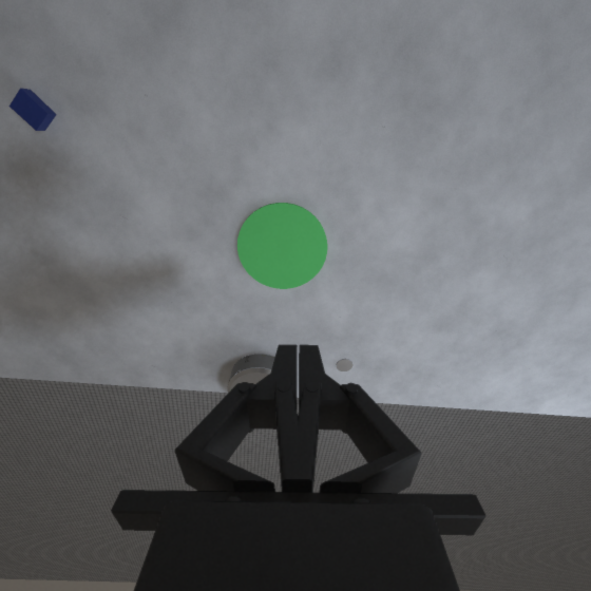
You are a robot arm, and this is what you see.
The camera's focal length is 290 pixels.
Please identify which of the coaster at [282, 245] and the coin at [344, 365] is closest to the gripper fingertips. Answer in a sentence. The coaster is closer.
How far are the fingers' ends from the block at [32, 110]? Roughly is fine. Tell me briefly. Roughly 31 cm.
The spot at [209, 6] — how much sideways and how much up or down to line up? Roughly is fine. Answer in a sentence. I'd say 7 cm to the left and 18 cm up.
Figure out the distance from the fingertips to the spot at [432, 112]. Roughly is fine. Tell me briefly. Around 25 cm to the spot at [432, 112].
What's the left-right separation from the fingertips to the spot at [386, 247]? Roughly is fine. Answer in a sentence. That's 10 cm to the right.
How far back from the lens is the spot at [209, 6]? Roughly is fine. Tell me briefly. 22 cm.
